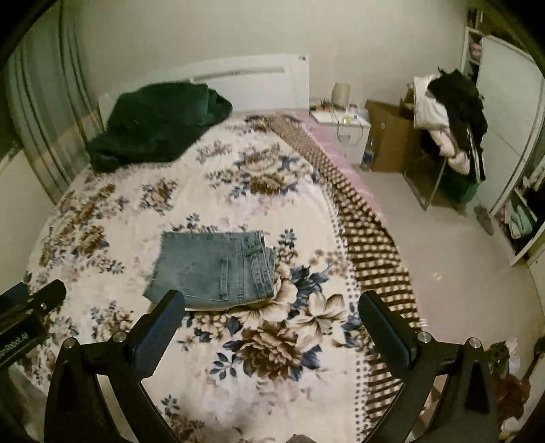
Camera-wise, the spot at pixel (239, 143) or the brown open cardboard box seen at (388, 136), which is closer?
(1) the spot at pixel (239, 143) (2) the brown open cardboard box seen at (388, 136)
(1)
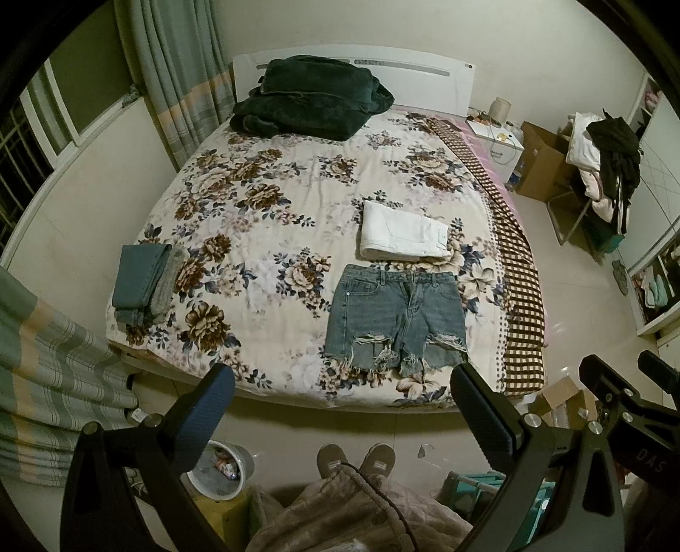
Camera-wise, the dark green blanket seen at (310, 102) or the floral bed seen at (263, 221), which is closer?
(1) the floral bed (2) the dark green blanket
(1)
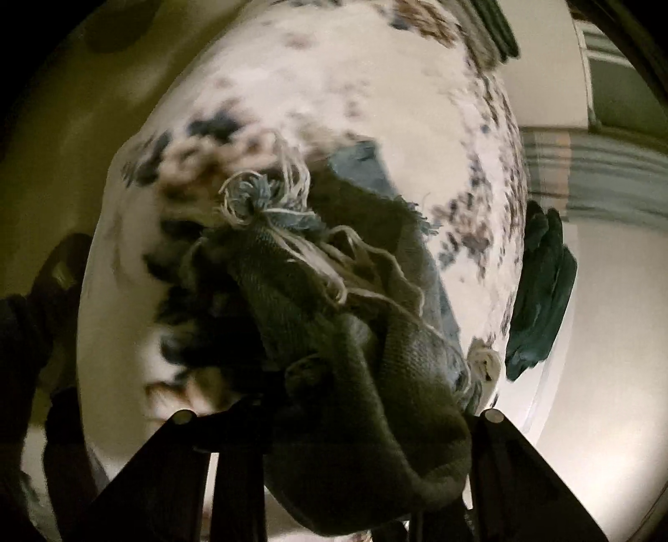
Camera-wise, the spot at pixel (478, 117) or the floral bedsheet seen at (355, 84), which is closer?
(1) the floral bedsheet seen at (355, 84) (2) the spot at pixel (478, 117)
(1)
